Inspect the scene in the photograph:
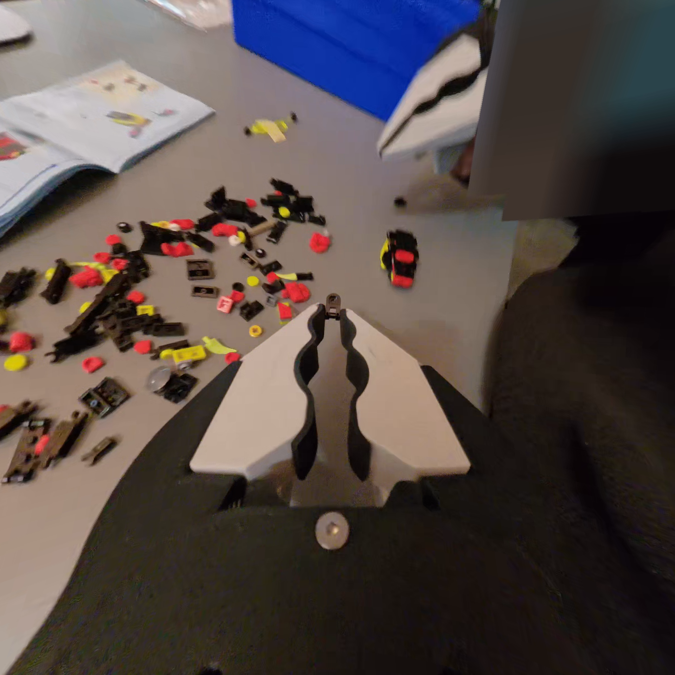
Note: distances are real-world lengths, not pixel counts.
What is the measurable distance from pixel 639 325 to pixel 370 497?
199 millimetres

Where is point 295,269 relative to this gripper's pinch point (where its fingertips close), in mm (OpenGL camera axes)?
(-34, 41, -75)

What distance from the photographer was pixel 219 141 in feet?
0.900

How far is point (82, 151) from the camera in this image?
22.0cm

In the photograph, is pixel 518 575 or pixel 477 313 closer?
pixel 518 575

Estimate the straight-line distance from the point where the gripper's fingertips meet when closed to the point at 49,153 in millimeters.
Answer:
226

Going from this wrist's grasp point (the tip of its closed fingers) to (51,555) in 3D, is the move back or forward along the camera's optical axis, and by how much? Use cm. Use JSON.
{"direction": "back", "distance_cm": 3.1}

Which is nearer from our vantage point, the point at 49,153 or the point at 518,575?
the point at 518,575

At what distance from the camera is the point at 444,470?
64 mm

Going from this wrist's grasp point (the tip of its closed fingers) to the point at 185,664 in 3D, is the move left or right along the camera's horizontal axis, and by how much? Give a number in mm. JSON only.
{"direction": "left", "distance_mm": 20}

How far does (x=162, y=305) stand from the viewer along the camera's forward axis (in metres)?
0.185

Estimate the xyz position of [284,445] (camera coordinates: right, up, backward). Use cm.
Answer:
(-1.3, -2.6, -6.9)

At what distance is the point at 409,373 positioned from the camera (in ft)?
0.300

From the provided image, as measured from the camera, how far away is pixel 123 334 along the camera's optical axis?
0.550 feet

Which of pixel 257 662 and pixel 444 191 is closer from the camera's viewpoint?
pixel 257 662

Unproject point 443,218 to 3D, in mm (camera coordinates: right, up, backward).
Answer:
(118, 133, -315)

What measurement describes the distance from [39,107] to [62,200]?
10.4 centimetres

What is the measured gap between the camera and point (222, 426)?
0.242 ft

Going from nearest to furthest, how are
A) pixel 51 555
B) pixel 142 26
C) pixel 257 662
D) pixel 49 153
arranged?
pixel 257 662
pixel 51 555
pixel 49 153
pixel 142 26

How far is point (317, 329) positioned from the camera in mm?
114

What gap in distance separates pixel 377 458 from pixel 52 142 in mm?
310

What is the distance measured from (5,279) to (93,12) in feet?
1.232

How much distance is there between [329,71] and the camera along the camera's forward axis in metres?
0.356

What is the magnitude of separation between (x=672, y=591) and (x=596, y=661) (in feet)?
0.488

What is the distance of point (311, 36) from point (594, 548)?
1.720 feet

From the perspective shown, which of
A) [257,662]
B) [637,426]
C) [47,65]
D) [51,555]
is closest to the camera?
[257,662]

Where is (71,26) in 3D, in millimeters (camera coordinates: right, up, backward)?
(-276, 322, -293)
